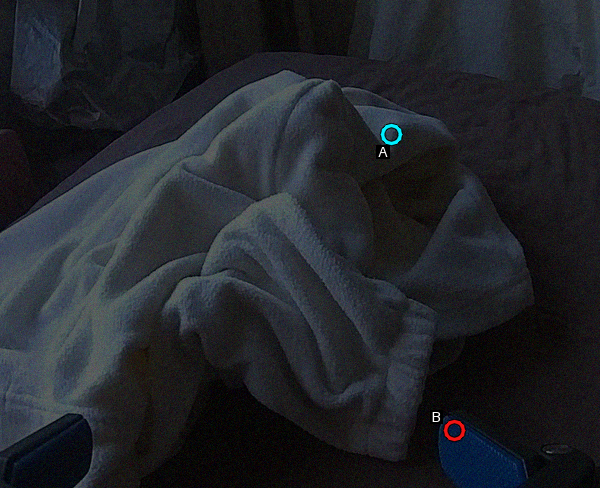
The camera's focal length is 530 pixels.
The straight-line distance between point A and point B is 0.271 m.
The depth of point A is 0.362 m.
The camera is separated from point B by 0.119 m.
